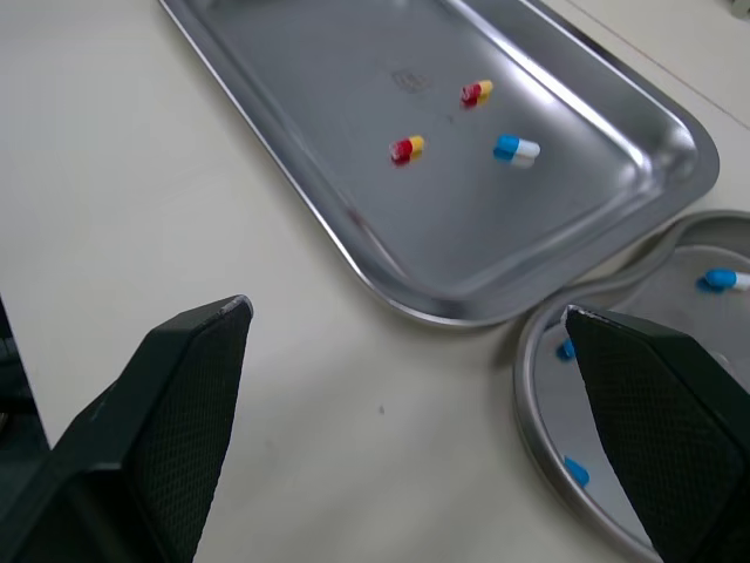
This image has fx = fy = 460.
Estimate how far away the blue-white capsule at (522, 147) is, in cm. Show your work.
Real size ≈ 2.4 cm
Opposite edges: (495, 147), (539, 147)
Apparent size = 539 - 495 = 44 px
Depth = focal length * real size / apparent size = 460 * 2.4 / 44 = 25.1 cm
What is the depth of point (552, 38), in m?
0.28
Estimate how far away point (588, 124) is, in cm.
26.7
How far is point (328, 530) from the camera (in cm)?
14.5
